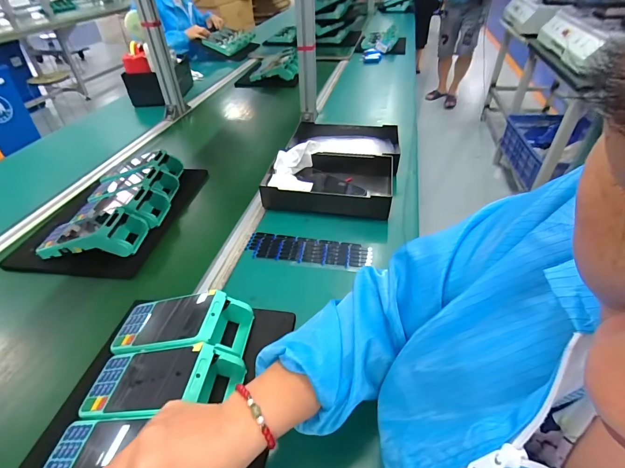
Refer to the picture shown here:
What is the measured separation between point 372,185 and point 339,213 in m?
0.124

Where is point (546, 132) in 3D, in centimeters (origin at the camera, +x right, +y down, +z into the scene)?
(143.8, -62.5, 205.0)

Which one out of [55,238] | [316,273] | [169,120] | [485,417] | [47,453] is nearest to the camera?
[485,417]

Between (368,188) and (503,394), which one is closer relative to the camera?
(503,394)

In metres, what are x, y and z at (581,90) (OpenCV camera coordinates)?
(1.070, -0.571, 1.329)

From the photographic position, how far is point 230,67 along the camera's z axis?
157.1 cm

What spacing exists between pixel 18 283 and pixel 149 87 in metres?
0.821

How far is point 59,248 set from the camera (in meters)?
0.573

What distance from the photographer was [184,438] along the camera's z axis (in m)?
0.250

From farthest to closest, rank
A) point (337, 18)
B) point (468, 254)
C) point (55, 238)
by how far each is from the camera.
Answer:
point (337, 18), point (55, 238), point (468, 254)

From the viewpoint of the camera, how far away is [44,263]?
1.923 ft

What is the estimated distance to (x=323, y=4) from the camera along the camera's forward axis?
1.648m

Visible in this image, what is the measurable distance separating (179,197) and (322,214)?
310mm

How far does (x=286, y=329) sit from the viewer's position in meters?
0.459

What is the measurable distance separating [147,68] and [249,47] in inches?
30.18

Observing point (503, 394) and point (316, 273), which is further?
point (316, 273)

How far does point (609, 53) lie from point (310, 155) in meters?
1.390

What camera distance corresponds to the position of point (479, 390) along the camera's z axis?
8.51 inches

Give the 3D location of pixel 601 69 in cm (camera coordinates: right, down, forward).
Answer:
(112.6, -64.1, 130.2)

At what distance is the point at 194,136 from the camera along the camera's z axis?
3.703 feet

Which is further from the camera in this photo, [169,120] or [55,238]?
[169,120]

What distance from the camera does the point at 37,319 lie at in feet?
1.873

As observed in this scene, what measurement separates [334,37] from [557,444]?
193.4 centimetres
